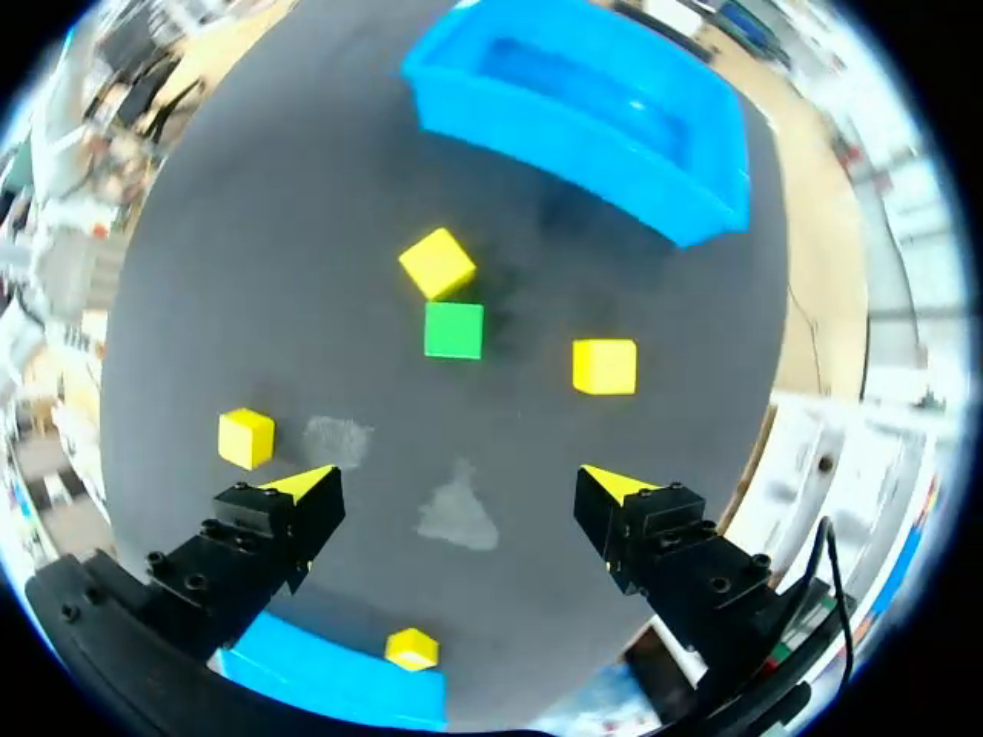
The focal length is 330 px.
Not the length, the width: how wide is the green cube at pixel (452, 326), in millimeters? Answer in JSON.
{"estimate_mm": 30}
the depth at the stray yellow cube at pixel (605, 364), in millimeters? Answer in JSON.
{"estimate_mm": 169}
Give me the range from the camera to the green cube at pixel (452, 326). (Unit: millimeters) Answer in JSON.
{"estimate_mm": 167}
